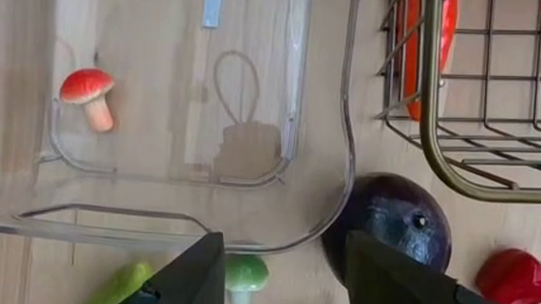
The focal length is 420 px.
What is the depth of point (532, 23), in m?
0.23
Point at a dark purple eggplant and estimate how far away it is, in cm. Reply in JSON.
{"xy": [394, 219], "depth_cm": 19.7}
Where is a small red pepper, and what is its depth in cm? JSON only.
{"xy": [518, 276], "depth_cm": 22.5}
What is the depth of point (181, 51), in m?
0.24
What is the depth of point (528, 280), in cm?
22.1
